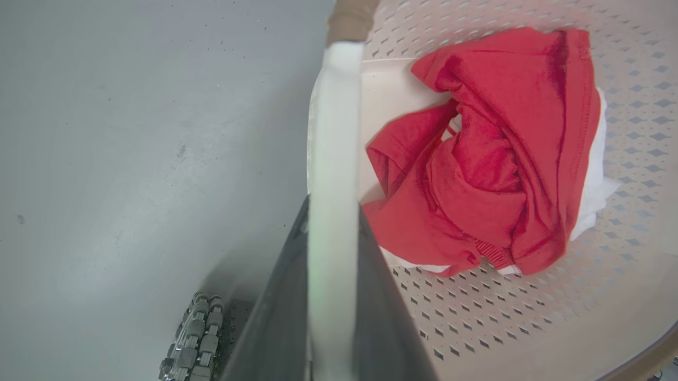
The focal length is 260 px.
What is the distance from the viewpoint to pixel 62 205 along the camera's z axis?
0.358 m

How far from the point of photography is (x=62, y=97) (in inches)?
13.63

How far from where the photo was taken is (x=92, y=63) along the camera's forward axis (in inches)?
13.76

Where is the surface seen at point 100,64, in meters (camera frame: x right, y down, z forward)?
(-0.338, -0.168, 0.352)

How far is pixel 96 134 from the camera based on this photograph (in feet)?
1.182

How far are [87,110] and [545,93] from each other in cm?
55.3

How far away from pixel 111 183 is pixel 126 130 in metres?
0.080

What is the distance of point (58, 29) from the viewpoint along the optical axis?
1.089 feet

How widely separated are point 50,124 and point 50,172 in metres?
0.069

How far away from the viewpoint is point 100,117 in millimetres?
359

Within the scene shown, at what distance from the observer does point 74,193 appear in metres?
0.360

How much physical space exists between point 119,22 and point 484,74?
47.3cm

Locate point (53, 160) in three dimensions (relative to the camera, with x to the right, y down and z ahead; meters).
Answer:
(-0.412, -0.033, 0.353)

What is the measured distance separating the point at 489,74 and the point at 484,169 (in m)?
0.078

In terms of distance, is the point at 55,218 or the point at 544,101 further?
the point at 55,218

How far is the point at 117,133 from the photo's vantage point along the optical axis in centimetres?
36.4

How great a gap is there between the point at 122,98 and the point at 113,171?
10.6cm

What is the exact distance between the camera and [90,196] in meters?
0.363

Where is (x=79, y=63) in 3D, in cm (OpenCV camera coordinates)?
(-36.6, -17.0, 34.5)
